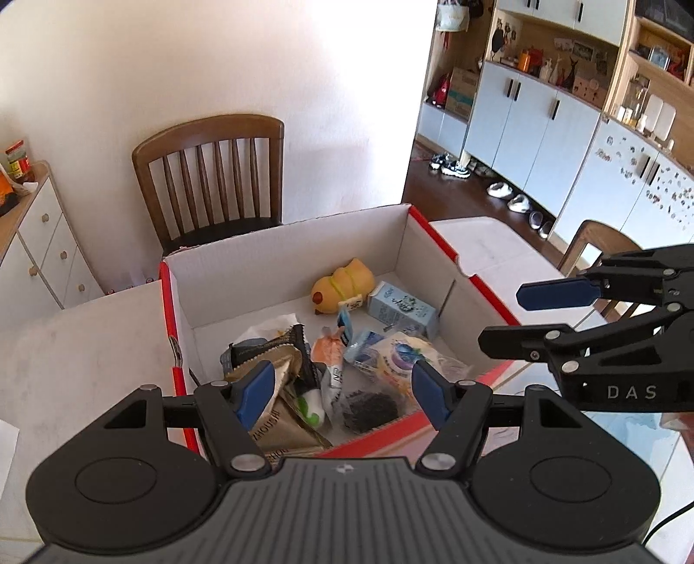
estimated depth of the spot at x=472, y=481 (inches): 2.0
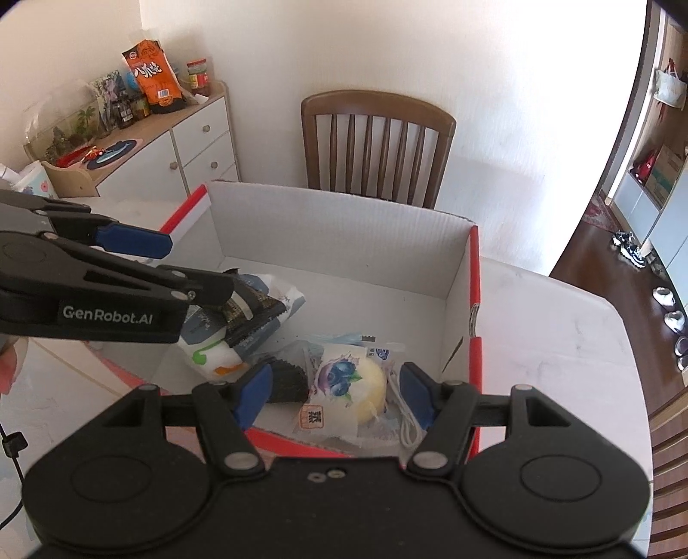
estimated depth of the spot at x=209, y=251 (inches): 13.7
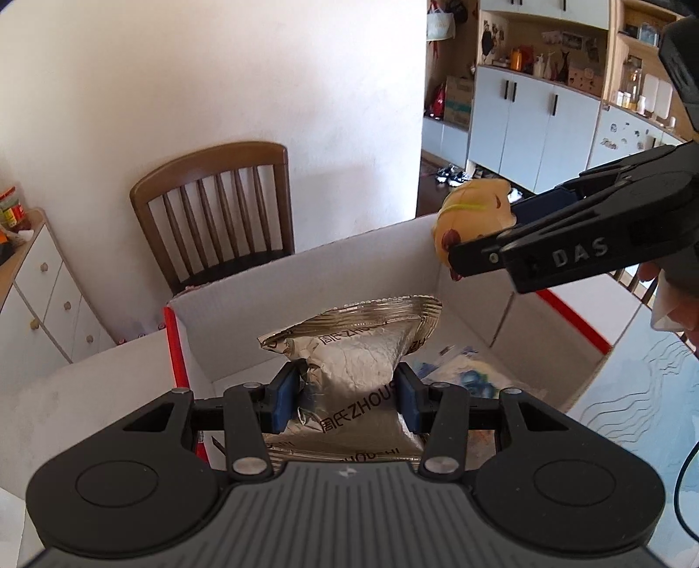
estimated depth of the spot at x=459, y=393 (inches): 3.7
